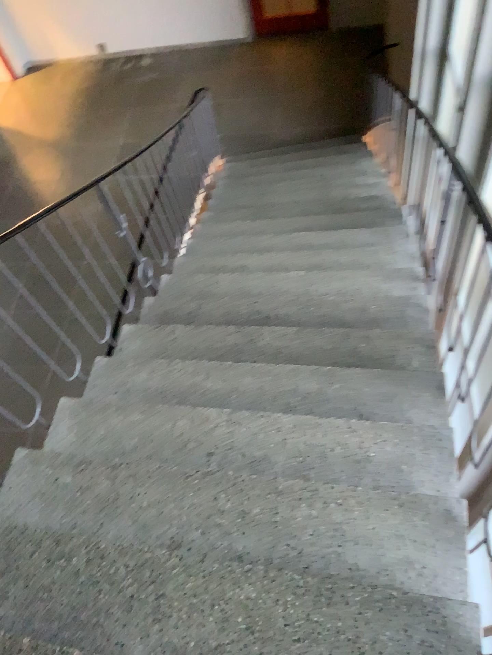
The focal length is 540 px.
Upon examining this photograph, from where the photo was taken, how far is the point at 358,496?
1.78m

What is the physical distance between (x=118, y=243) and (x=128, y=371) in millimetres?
718

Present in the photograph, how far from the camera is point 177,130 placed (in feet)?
13.2

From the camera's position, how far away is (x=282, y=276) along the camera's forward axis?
3.34 m

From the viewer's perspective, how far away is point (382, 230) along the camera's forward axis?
385 centimetres

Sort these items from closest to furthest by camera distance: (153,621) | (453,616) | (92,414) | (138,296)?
(453,616), (153,621), (92,414), (138,296)

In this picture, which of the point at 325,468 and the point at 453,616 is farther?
the point at 325,468

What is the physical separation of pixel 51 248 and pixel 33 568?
1.19 m

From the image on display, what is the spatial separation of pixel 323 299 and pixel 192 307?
746mm

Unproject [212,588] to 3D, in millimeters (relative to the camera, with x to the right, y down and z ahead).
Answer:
(-91, 760, 1542)

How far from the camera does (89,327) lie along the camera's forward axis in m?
2.54

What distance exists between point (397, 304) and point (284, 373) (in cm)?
85

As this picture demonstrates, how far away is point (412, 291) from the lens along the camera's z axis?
3020 mm

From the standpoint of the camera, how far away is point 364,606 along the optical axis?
4.77 feet

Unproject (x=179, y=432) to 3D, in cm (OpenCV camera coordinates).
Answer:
(-26, 45, 217)

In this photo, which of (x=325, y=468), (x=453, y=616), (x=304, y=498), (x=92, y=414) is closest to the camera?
(x=453, y=616)

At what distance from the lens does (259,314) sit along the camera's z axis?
2.98m

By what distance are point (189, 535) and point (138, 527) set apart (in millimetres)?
176

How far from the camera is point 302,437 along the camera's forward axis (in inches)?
82.7

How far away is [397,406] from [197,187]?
9.20 feet

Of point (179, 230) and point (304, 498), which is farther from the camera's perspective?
point (179, 230)

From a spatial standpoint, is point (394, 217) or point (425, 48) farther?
point (425, 48)

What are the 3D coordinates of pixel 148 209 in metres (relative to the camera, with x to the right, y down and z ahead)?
(-0.58, -0.67, 3.27)
